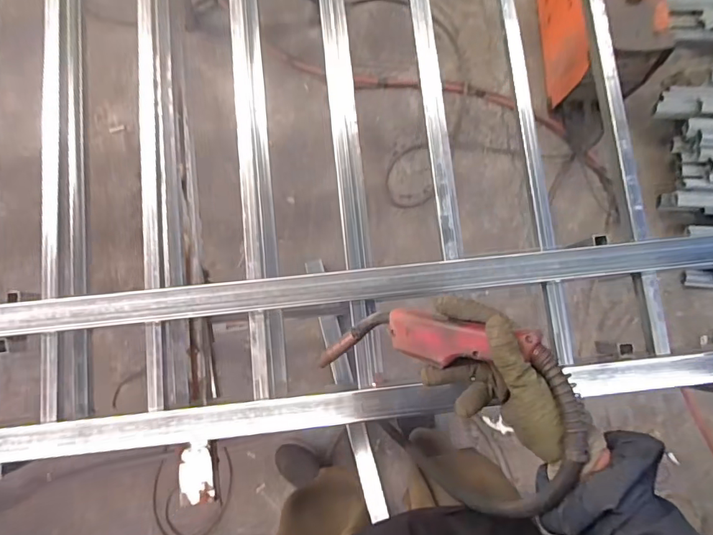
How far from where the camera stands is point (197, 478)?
662 millimetres

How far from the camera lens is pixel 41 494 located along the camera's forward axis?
130.2 cm

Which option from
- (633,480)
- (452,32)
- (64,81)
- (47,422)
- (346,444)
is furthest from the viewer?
(452,32)

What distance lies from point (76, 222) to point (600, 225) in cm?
130.3

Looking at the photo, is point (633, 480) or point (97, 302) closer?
point (633, 480)

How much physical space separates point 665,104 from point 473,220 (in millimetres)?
633

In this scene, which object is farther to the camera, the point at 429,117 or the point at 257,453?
the point at 257,453

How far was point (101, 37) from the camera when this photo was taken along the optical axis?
1333mm

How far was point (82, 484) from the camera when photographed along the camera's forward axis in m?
1.324

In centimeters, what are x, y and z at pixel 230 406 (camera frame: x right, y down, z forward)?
(-15.4, 17.0, 59.8)

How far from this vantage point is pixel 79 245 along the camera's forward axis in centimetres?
67.2

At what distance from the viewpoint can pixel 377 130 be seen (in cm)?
148.6

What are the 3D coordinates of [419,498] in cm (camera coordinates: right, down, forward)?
(7.9, 29.1, 62.0)

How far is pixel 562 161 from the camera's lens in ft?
4.778

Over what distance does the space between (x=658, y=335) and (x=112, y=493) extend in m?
1.378

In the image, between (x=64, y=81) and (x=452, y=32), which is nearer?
(x=64, y=81)

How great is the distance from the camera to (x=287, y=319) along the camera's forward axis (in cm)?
133.8

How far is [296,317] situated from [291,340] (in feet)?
0.213

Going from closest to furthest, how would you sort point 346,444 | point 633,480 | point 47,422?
point 633,480
point 47,422
point 346,444

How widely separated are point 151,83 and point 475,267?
50.7 cm

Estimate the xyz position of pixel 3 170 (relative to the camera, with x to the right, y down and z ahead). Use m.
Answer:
(-0.508, -0.140, 0.693)

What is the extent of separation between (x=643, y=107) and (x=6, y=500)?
83.33 inches

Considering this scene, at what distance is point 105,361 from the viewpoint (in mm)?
1367
